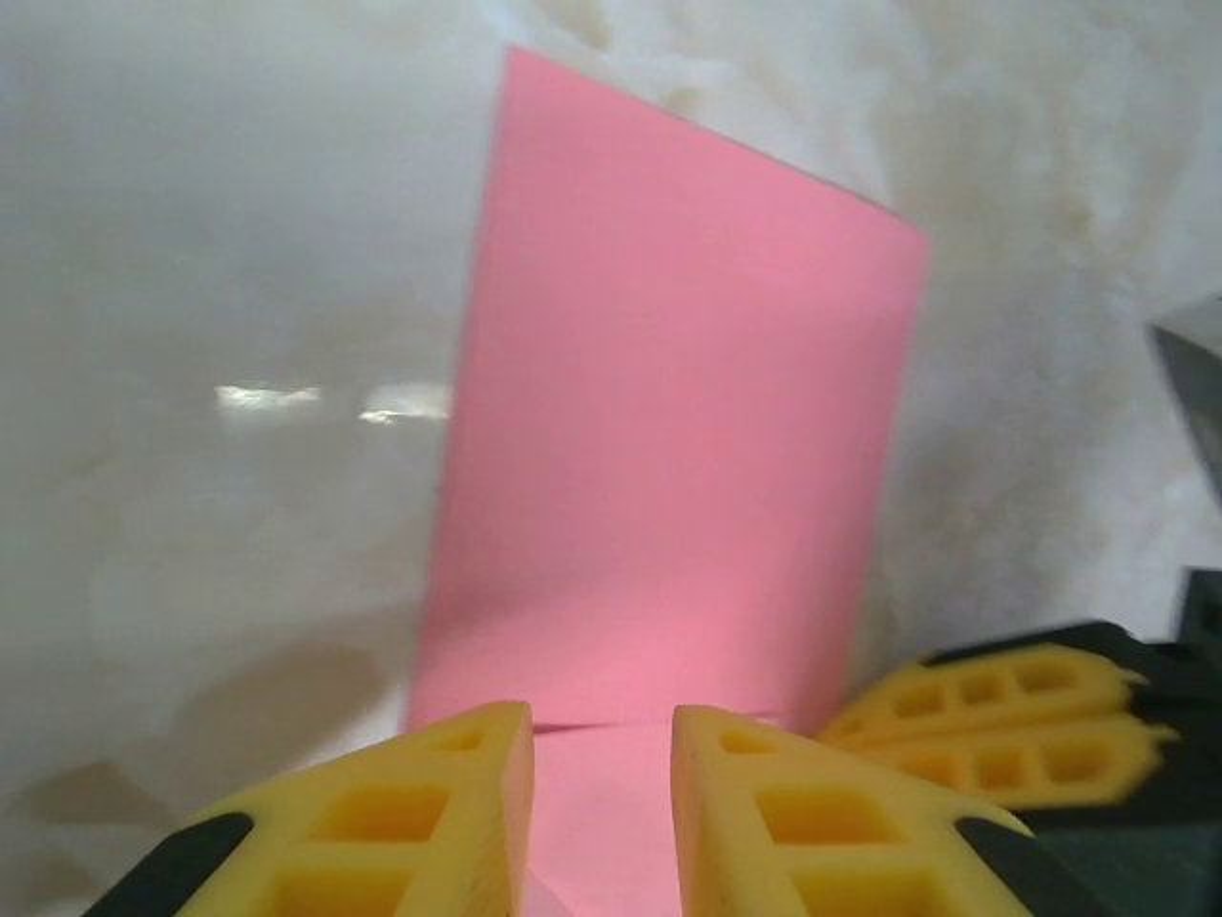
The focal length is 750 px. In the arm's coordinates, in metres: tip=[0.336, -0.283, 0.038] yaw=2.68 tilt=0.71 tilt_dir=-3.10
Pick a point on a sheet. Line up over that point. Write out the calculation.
Sheet: pixel (669, 461)
Going straight down, the gripper lands at: (510, 676)
Offset right in the picture ≈ 0.030 m
Offset up in the picture ≈ 0.030 m
Picture right, in the arm's axes = (cos(yaw), sin(yaw)) = (cos(2.68), sin(2.68)) = (-0.895, 0.445)
Picture up, in the arm's axes = (-sin(yaw), cos(yaw)) = (-0.445, -0.895)
Move = offset right × picture right + offset up × picture up = 0.030 × (-0.895, 0.445) + 0.030 × (-0.445, -0.895) = (-0.040, -0.013) m
New position = tip + move = (0.336, -0.283) + (-0.040, -0.013) = (0.296, -0.296) m
Distance to move = √((-0.040)² + (-0.013)²) = 0.042 m
Lined up already (within 0.02 m)? 0.042 ≥ 0.02, so no
